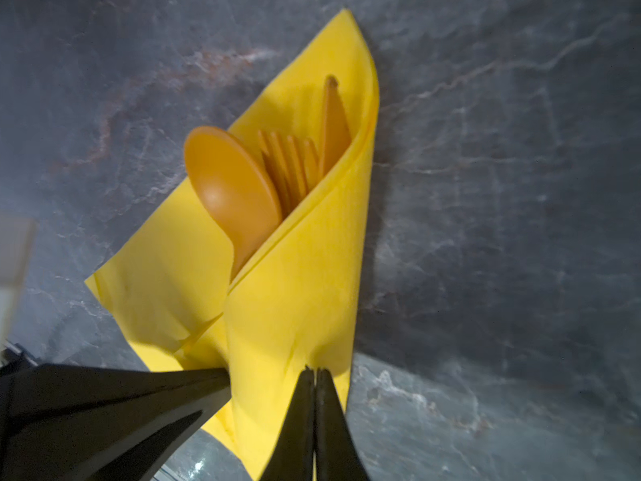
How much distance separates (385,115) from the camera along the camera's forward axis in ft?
0.24

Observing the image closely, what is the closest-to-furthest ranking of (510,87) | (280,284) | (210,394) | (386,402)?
(510,87) < (280,284) < (386,402) < (210,394)

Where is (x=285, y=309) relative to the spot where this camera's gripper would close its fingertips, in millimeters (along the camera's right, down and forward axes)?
(-8, -26, -6)

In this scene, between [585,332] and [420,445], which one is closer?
[585,332]

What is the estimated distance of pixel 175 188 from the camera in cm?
11.8

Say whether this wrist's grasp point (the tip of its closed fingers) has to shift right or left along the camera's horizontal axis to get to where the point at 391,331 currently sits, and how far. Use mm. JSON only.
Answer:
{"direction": "right", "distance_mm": 29}

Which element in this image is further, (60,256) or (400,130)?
(60,256)

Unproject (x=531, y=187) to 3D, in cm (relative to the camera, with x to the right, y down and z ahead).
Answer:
(5.2, -1.2, 6.7)

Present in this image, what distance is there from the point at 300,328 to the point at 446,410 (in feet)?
0.20

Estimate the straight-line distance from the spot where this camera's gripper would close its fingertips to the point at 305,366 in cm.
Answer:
0.6

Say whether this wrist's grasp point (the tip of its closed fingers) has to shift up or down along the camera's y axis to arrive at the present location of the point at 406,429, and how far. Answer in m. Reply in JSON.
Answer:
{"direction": "down", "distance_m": 0.023}

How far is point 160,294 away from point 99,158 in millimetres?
73

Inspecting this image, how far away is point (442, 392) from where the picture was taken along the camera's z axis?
9.8 centimetres

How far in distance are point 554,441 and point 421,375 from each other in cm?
4.1

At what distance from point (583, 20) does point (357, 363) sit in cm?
11.0

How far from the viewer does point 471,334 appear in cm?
8.7

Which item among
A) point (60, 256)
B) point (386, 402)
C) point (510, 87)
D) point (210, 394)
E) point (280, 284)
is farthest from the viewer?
point (60, 256)

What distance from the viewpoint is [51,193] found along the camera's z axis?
16.6cm

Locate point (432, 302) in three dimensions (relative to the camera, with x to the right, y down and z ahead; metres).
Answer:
(0.036, 0.018, 0.088)

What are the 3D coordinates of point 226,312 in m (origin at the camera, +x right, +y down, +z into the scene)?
(-0.038, 0.027, 0.108)

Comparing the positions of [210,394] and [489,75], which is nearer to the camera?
[489,75]

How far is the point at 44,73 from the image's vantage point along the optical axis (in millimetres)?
129

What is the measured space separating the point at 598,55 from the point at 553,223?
3.4 centimetres

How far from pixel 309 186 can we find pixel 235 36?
0.172 feet

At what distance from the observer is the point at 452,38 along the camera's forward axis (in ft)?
0.21

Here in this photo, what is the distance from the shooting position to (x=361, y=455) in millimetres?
128

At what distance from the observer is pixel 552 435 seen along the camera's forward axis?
88 mm
